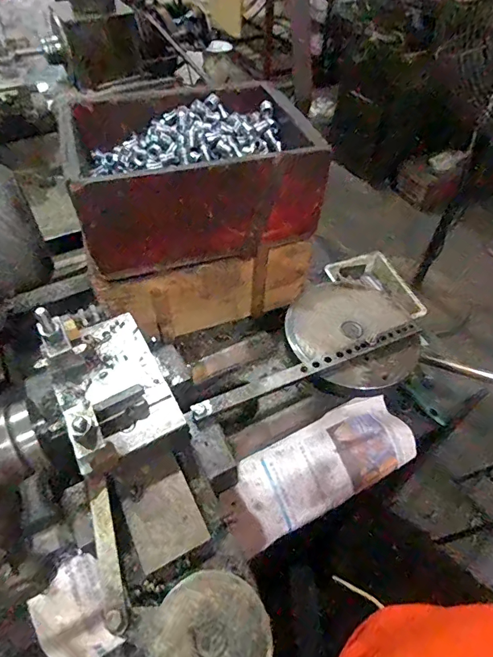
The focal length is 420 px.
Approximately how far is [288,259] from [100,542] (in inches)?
19.31

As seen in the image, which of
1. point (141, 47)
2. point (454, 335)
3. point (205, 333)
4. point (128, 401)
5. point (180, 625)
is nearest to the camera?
point (180, 625)

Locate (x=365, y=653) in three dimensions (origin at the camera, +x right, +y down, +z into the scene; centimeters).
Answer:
(12.3, 33.5, 43.3)

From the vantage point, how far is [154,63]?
1105 millimetres

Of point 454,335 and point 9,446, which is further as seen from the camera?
point 454,335

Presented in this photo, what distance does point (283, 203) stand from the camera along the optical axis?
0.618m

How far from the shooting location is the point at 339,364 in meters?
0.549

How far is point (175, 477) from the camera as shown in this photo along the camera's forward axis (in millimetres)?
443

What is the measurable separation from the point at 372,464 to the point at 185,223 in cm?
43.5

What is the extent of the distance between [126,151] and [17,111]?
54.2cm

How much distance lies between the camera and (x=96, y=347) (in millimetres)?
501

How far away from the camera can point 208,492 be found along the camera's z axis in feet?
1.473

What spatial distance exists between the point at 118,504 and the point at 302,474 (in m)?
0.264

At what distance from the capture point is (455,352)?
1784mm

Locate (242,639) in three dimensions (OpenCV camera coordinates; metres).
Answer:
(-0.004, 0.260, 0.352)

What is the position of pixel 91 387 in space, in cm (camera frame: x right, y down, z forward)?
(-17.2, 6.6, 46.6)

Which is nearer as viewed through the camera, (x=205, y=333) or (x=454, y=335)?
(x=205, y=333)

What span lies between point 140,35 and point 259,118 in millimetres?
639

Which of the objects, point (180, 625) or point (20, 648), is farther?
point (20, 648)

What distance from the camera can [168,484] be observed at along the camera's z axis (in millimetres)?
438

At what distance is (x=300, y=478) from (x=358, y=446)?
9.8cm

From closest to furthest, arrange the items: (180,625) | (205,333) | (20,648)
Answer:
1. (180,625)
2. (20,648)
3. (205,333)

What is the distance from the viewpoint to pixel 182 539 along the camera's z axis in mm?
410
